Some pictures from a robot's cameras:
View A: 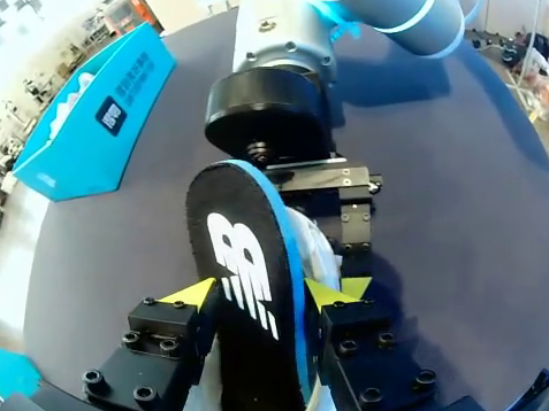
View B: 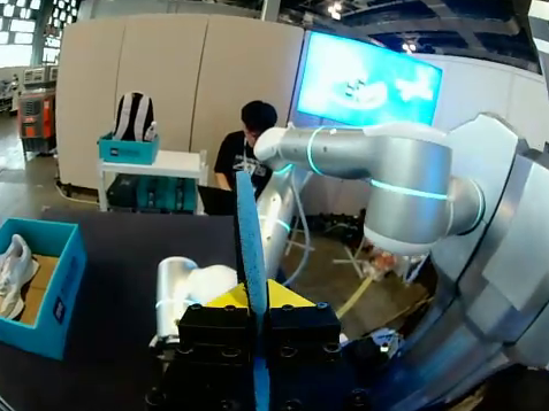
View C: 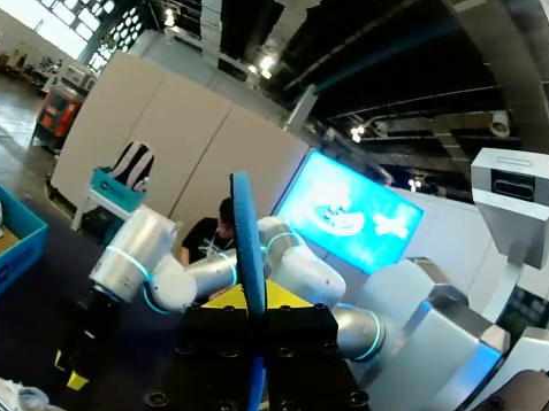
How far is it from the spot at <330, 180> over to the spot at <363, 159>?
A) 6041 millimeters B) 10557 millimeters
A) 6041 millimeters
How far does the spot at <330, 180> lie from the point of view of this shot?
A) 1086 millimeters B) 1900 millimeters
B) 1900 millimeters
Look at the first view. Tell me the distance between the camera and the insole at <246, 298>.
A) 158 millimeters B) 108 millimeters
B) 108 millimeters
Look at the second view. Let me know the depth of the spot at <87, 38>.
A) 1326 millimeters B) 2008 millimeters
A) 1326 millimeters
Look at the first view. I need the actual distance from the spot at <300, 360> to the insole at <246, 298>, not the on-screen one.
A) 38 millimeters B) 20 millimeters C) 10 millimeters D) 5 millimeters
A) 38 millimeters
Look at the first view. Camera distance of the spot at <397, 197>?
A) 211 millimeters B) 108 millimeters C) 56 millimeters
A) 211 millimeters
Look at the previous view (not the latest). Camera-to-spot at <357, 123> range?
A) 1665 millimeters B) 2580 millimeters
A) 1665 millimeters
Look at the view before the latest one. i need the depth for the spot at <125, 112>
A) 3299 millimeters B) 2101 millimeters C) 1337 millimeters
C) 1337 millimeters
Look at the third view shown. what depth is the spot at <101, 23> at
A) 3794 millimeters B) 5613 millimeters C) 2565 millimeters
A) 3794 millimeters
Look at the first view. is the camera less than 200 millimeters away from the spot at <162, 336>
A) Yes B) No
A) Yes
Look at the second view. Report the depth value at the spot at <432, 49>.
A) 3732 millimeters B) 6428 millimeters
A) 3732 millimeters
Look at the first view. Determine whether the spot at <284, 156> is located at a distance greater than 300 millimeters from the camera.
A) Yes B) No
B) No
